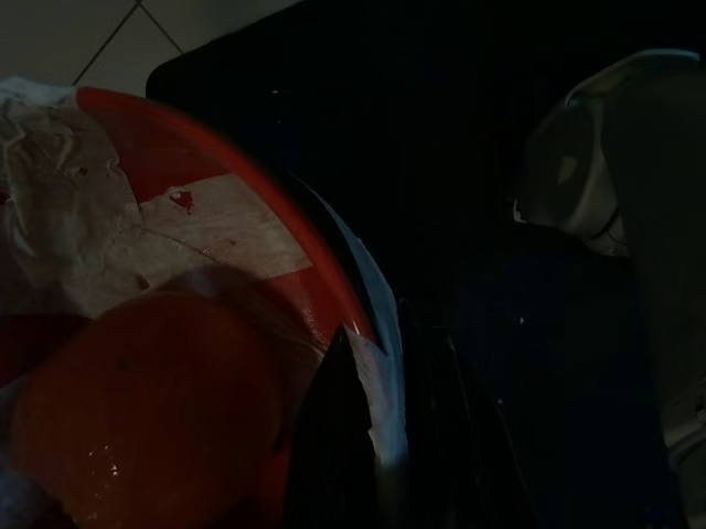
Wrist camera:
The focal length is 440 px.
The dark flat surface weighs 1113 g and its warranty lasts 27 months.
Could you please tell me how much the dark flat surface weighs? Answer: The dark flat surface weighs 1113 g.
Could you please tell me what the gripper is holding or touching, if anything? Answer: The rim of a red bowl
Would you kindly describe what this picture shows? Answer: In a dim scene, black gripper fingers are at the edge of a red bowl with pale patches inside and a large, round, shiny red-orange object in it, while a greyish shape is visible at the right.
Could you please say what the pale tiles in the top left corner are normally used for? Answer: They are normally used to cover a floor or another surface.
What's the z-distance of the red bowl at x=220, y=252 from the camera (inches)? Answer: ~5.1 inches
